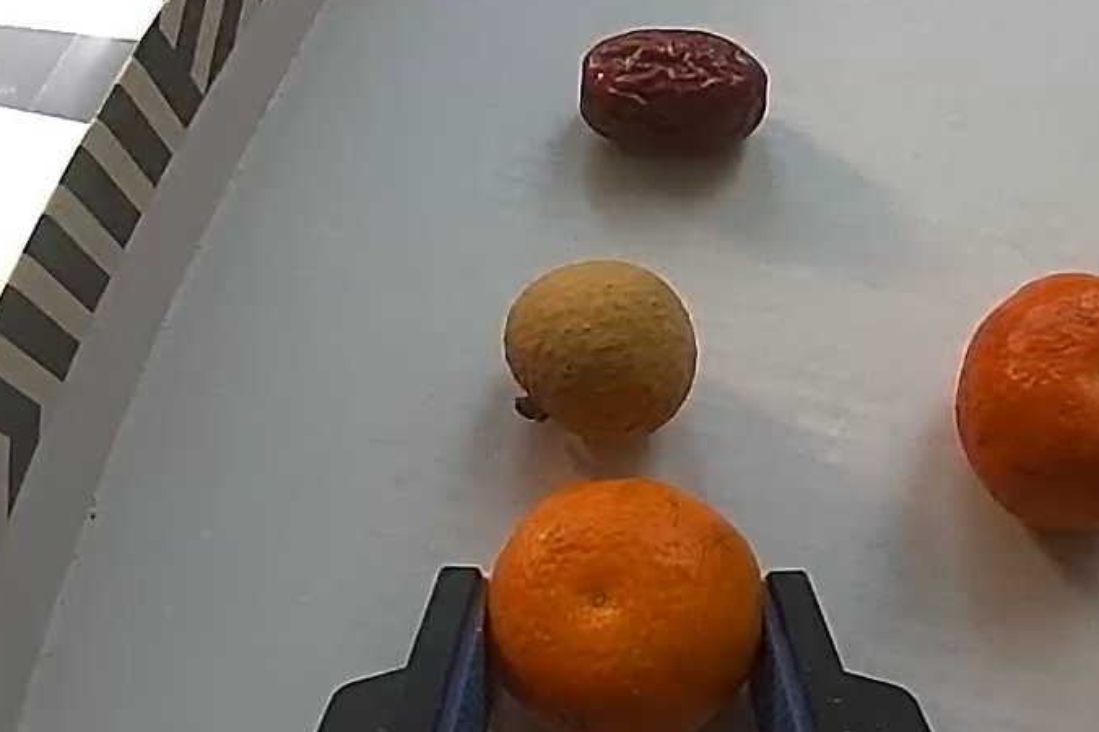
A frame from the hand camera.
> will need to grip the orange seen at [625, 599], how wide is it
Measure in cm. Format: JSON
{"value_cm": 3.0}
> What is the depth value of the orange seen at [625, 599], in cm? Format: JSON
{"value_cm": 10.4}
